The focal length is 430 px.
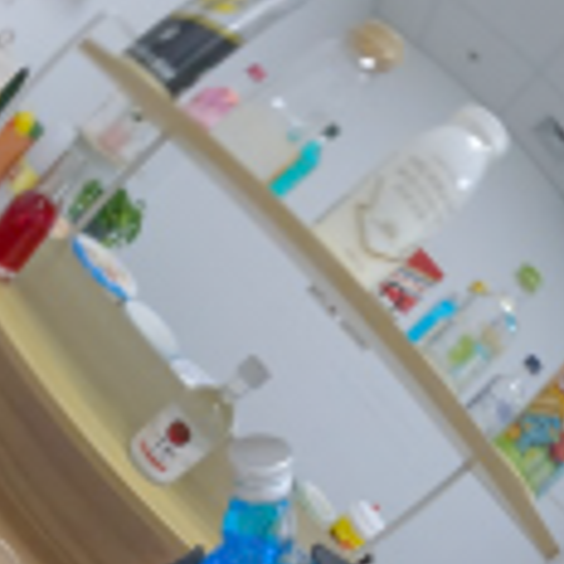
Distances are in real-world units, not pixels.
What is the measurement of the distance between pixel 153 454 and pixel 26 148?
2.379 ft

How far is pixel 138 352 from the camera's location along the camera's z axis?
1.229ft

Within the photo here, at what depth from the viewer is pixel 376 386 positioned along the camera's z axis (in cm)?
202.5

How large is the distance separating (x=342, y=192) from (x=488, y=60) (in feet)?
3.57

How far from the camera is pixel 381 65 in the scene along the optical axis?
0.25m

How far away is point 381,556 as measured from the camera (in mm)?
1964

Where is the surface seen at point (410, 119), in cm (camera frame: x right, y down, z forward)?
(69.3, -89.1, 209.2)

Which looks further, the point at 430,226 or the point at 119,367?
the point at 119,367

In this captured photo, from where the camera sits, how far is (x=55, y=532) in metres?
0.30

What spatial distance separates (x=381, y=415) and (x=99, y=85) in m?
1.91

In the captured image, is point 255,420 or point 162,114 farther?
point 255,420

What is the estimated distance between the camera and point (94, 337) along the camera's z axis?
1.055 ft

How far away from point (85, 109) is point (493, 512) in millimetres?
2753

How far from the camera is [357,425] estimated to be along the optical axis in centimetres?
202.0

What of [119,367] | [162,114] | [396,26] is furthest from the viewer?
[396,26]

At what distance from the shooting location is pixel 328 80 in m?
0.24

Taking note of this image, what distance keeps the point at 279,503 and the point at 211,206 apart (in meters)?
2.12

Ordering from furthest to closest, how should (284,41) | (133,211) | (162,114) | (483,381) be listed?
(483,381) → (284,41) → (133,211) → (162,114)

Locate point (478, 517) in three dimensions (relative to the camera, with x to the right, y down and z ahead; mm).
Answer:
(1153, 1272, 1941)

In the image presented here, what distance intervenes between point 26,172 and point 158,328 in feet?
1.32

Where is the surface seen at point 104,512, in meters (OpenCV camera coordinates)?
(-0.186, 0.239, 0.371)

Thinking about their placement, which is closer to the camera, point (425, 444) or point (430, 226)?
point (430, 226)

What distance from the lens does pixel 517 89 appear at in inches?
68.10
